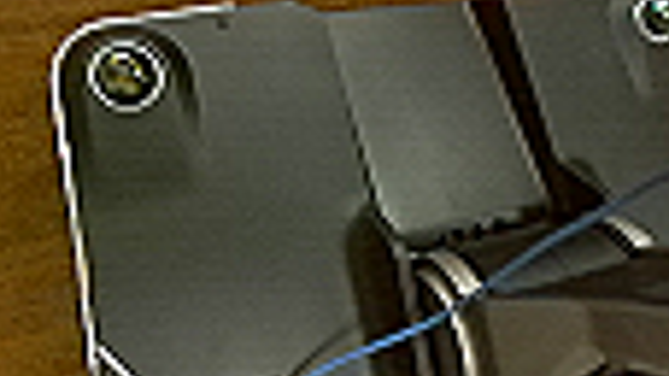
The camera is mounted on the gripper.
In this picture, how far from the camera is the surface at (73,102)?
=> Roughly 408mm.
From the camera's point of view, how much farther is the surface at (196,38) than the surface at (495,308)?
=> Roughly 117mm.
Tell me how far into the scene the surface at (126,220) sits, measured from the camera.
=> Roughly 406mm.
Estimate how far from the lens the surface at (202,102) is.
=> Roughly 433mm.
